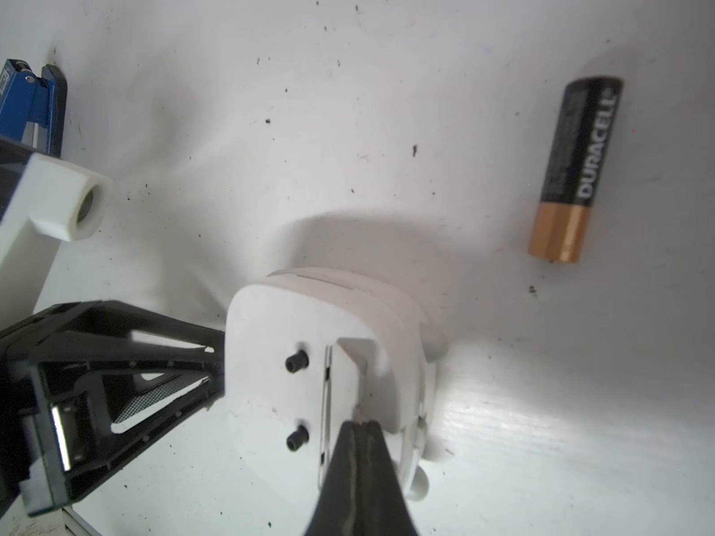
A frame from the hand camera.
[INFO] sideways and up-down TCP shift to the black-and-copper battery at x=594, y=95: 6.4 centimetres right, 9.0 centimetres up
